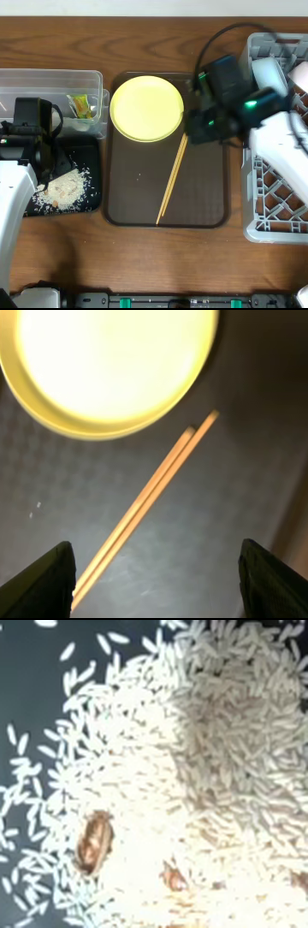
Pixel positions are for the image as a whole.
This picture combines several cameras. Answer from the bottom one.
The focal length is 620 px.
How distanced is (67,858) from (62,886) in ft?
0.034

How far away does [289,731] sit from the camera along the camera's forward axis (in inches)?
7.57

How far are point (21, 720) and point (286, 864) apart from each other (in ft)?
0.314

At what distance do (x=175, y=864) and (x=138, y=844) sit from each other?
0.52 inches

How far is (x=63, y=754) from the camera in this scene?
201 millimetres

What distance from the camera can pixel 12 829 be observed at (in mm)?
206

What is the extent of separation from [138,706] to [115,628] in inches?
0.99

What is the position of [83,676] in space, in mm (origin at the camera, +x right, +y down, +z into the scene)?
(-22, -31, 197)

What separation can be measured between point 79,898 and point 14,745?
5.5 cm

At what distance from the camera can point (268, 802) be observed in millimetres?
194

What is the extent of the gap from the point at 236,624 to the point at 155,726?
1.56 inches

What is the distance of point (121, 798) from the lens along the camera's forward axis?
7.84 inches

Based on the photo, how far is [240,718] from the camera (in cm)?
19.3

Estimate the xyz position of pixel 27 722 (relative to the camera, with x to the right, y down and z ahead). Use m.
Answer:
(-0.040, -0.016, 0.201)

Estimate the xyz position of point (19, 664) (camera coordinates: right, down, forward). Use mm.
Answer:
(-42, -34, 199)

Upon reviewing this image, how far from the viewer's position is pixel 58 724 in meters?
0.200

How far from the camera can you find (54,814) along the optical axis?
20.3 centimetres

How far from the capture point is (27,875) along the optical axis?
8.19 inches
